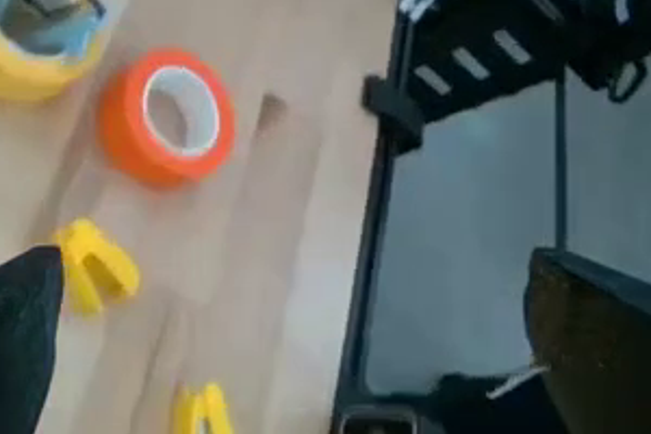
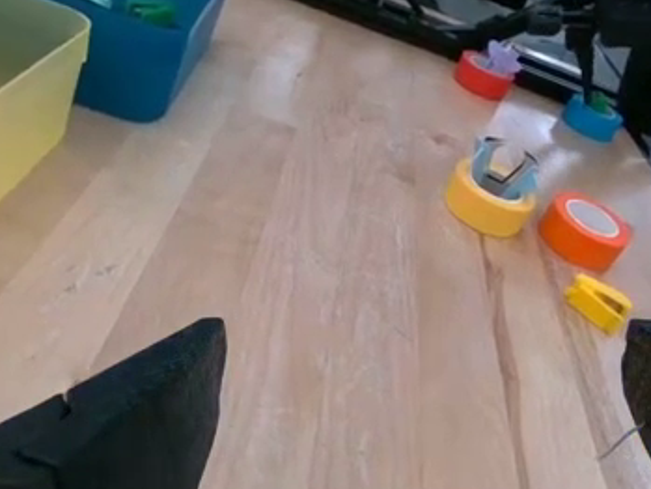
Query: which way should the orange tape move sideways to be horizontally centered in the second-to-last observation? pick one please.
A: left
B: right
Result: B
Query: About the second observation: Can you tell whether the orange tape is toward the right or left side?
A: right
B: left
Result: A
